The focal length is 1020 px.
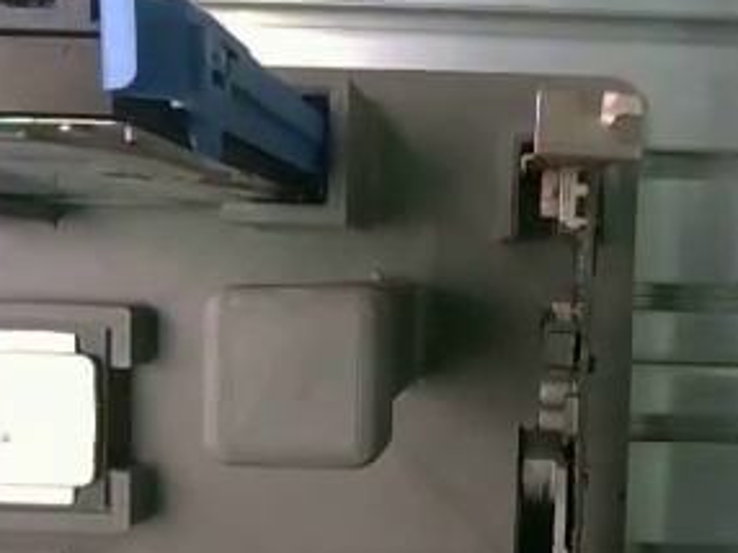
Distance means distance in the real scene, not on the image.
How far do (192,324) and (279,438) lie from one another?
0.15 metres

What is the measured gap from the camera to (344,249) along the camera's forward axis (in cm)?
30.7

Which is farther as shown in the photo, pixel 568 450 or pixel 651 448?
pixel 651 448

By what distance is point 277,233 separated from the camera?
1.012 feet

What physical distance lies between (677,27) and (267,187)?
0.14 metres

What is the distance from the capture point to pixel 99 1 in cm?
15.1

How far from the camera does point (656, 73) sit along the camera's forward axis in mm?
298

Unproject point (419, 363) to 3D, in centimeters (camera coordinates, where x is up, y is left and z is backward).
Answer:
(-2.6, -1.5, -30.3)

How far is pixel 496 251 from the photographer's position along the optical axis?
301mm

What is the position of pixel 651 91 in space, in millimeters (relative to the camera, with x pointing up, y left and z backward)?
(56, -84, -298)

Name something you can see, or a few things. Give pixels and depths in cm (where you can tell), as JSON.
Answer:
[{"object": "blue clip", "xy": [218, 86]}, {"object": "tray", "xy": [238, 523], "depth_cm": 31.3}]

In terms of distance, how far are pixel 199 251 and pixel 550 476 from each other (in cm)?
13.6

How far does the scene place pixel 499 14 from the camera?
306mm

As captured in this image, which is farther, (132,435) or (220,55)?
(132,435)

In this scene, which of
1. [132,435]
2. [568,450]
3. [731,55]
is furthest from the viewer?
[132,435]

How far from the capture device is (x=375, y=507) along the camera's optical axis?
30.7 centimetres

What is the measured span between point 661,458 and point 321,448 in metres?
0.17

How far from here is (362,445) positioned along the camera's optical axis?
0.17 meters
